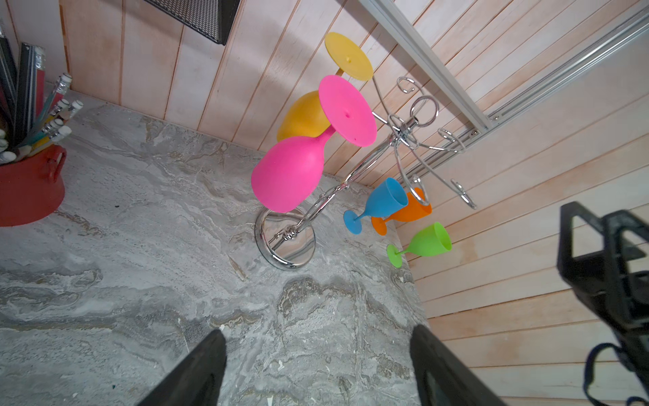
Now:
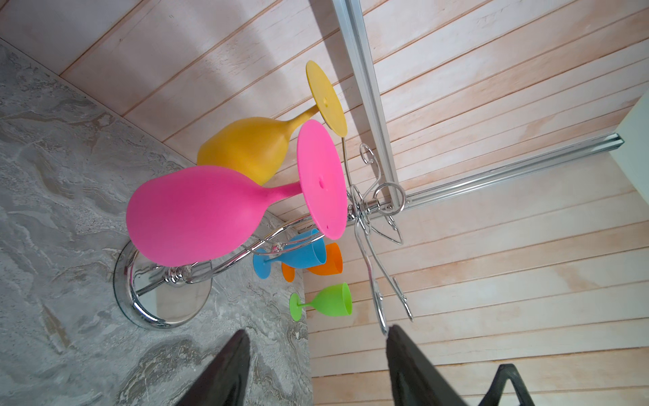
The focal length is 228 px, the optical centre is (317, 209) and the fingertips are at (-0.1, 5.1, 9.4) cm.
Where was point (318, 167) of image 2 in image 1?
[341, 103]
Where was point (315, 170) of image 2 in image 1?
[339, 106]
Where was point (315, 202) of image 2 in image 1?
[343, 128]
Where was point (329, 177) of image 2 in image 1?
[353, 108]
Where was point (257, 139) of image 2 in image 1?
[307, 109]
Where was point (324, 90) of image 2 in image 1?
[346, 49]
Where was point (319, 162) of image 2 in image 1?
[342, 100]
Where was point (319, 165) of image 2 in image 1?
[342, 102]
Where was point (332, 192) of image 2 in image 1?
[359, 117]
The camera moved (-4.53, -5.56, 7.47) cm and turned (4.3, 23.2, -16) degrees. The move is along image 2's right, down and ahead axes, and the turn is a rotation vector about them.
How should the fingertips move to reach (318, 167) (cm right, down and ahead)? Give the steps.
Same point in image 1: (341, 103)
Lens distortion: small, but non-square pixels can throw off triangulation
Estimated depth: about 15.2 cm
Right of the camera: about 0.0 cm
Down from the camera: about -2.6 cm
Offset = (right, down, depth) - fingertips = (0.0, -2.6, 15.2) - (-0.1, 5.1, 9.4) = (0.1, -7.7, 5.8) cm
Would the fingertips close on that exact spot? no
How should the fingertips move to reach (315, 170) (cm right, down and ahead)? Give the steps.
Same point in image 1: (339, 106)
Lens distortion: small, but non-square pixels can throw off triangulation
Estimated depth: about 14.8 cm
Right of the camera = (x - centre x) * depth / focal length = (315 - 317) * 14.8 / 228 = -0.1 cm
Down from the camera = (y - centre y) * depth / focal length = (170 - 209) * 14.8 / 228 = -2.5 cm
Offset = (right, down, depth) - fingertips = (-0.1, -2.5, 14.8) - (-0.1, 5.1, 9.4) = (0.0, -7.6, 5.4) cm
Would the fingertips close on that exact spot? no
